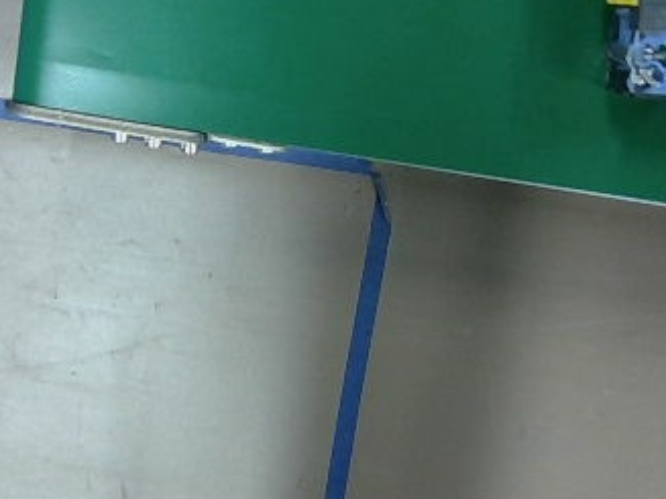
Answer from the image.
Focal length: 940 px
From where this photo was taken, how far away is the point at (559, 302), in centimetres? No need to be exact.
roughly 47 centimetres
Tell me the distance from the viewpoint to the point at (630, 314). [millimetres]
roughly 475 millimetres
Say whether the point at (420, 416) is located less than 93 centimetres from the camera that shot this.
yep
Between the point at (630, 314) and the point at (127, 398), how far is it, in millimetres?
roughly 252 millimetres
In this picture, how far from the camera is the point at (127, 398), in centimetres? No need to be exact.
roughly 47 centimetres
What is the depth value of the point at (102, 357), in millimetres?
roughly 466 millimetres
